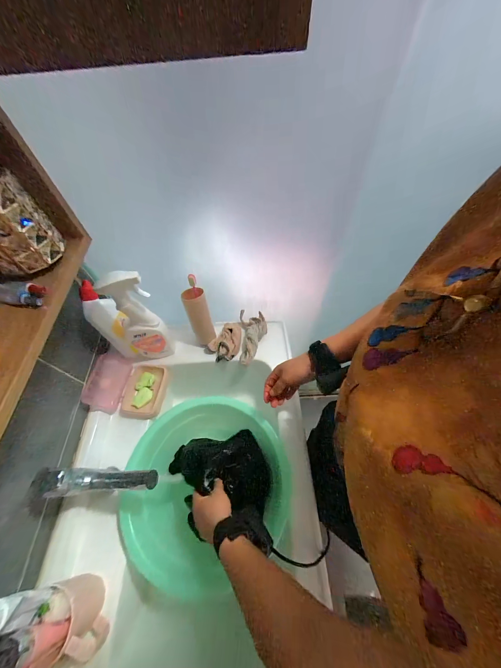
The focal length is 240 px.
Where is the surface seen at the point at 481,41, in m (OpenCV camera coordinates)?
(0.312, -0.395, 0.323)

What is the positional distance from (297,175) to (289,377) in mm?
388

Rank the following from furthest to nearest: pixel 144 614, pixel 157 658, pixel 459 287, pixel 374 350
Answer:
pixel 144 614 → pixel 157 658 → pixel 374 350 → pixel 459 287

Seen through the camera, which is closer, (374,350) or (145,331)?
(374,350)

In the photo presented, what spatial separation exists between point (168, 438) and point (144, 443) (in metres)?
0.080

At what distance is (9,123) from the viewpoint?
0.277 metres

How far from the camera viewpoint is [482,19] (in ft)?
1.001

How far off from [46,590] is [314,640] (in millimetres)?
375

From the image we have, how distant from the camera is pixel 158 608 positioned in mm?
476

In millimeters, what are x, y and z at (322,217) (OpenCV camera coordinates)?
(166, -268, 550)

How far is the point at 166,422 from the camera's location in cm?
54.6

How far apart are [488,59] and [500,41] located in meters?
0.017

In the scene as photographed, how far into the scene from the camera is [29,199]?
0.315 meters

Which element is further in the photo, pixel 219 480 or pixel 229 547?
pixel 219 480

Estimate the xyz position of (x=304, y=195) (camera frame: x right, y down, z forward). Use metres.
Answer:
(0.113, -0.291, 0.499)

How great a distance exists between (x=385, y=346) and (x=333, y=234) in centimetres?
45.0

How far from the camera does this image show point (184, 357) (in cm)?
65.8

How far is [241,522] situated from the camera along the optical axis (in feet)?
1.336

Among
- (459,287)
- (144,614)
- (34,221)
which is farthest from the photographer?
(144,614)

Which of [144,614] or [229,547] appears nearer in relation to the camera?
[229,547]

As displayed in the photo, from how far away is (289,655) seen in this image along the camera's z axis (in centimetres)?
23.6

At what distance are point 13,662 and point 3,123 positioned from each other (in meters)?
0.651

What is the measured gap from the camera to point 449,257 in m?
0.208
